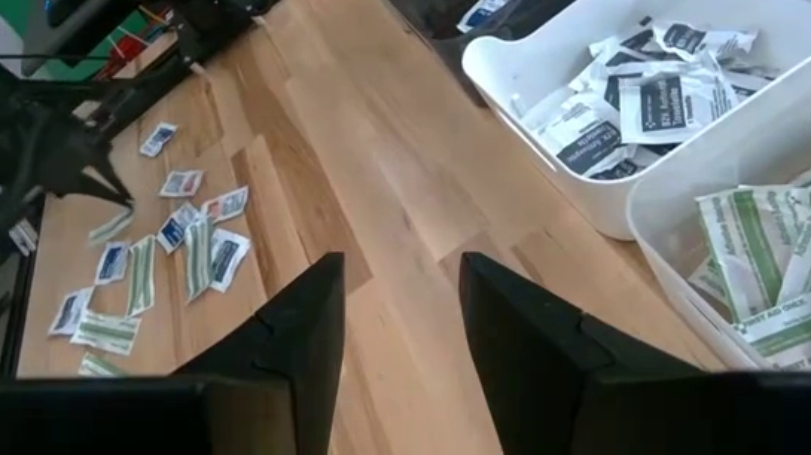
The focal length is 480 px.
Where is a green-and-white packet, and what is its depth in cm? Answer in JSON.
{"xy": [749, 214], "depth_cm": 20.9}
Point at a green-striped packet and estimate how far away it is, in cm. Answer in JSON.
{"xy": [140, 304], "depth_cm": 45.8}
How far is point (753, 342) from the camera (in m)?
0.20
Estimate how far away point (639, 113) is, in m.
0.26
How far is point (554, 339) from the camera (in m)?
0.07
